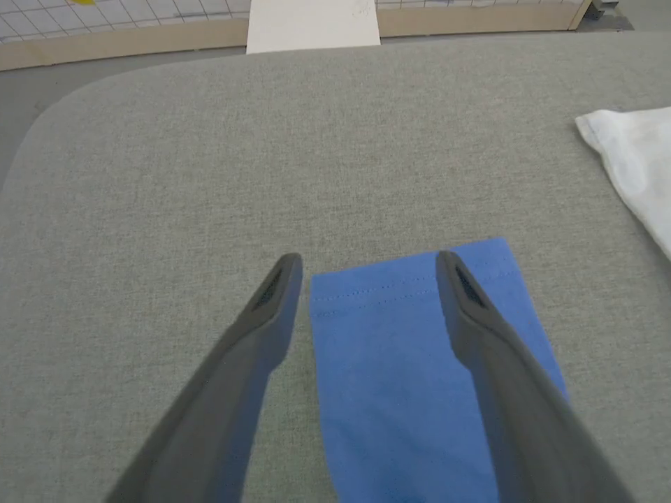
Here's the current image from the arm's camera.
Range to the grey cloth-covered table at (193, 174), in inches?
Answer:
8.7
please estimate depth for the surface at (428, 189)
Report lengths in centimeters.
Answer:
19.7
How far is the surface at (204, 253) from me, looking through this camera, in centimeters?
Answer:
20.0
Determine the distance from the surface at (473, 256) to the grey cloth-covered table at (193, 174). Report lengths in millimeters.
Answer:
176
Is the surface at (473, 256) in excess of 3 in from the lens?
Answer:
yes
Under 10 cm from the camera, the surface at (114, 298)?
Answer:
no
